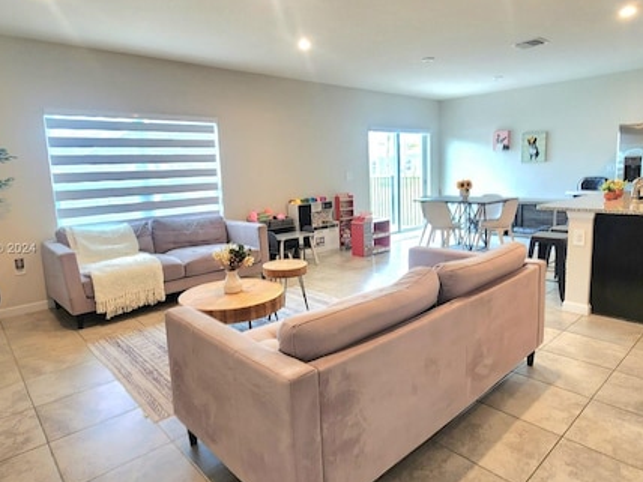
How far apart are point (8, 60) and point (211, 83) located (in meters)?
2.00

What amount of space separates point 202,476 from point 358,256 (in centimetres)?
464

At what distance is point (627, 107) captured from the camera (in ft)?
20.4

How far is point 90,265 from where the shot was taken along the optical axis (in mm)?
3945

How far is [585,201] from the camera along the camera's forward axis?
150 inches

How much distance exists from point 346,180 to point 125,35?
3857 millimetres

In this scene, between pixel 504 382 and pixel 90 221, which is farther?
pixel 90 221

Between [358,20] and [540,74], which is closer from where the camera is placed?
[358,20]

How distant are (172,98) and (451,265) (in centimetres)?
405

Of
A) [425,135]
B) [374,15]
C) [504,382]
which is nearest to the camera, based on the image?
[504,382]

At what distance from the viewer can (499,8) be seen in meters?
3.55

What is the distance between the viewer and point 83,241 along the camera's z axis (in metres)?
4.11

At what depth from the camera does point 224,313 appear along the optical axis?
8.67ft

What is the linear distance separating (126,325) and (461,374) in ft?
9.67

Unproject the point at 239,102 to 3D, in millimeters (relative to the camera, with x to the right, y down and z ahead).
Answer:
(-1036, -1752, 5478)

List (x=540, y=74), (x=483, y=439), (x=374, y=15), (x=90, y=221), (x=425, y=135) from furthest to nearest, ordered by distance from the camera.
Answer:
(x=425, y=135), (x=540, y=74), (x=90, y=221), (x=374, y=15), (x=483, y=439)

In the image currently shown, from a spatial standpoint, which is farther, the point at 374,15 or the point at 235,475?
the point at 374,15

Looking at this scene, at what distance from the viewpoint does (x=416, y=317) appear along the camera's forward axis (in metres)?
1.78

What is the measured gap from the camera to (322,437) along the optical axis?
1.39 metres

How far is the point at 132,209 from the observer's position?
15.5 feet

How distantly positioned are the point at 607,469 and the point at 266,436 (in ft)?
4.92

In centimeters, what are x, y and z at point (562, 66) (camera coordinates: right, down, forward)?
(325, -234, 577)

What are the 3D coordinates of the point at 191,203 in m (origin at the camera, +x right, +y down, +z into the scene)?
(-1.57, -0.45, 5.19)
